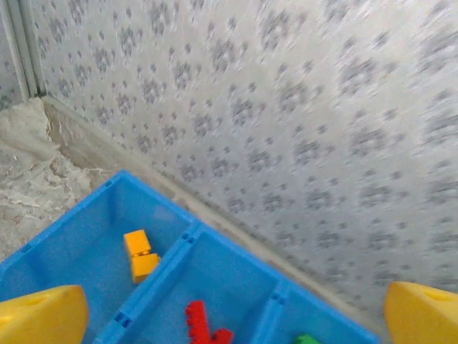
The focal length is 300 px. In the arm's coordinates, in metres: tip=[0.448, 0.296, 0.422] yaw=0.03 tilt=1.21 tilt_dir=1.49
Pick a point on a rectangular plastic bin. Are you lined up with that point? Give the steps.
Rectangular plastic bin: at (250, 300)
Spot straight below the gripper: below the picture
Error right in the picture ≈ 0.137 m
Error up in the picture ≈ 0.158 m
Picture right, in the arm's axes = (cos(yaw), sin(yaw)) = (cos(0.03), sin(0.03)) = (1.000, 0.030)
Picture up, in the arm's axes = (-sin(yaw), cos(yaw)) = (-0.030, 1.000)
Move = error right × picture right + error up × picture up = 0.137 × (1.000, 0.030) + 0.158 × (-0.030, 1.000) = (0.132, 0.162) m
New position = tip + move = (0.448, 0.296) + (0.132, 0.162) = (0.580, 0.458) m
Distance to move = √(0.132² + 0.162²) = 0.209 m
Lined up (within 0.02 m)? 0.209 ≥ 0.02, so no
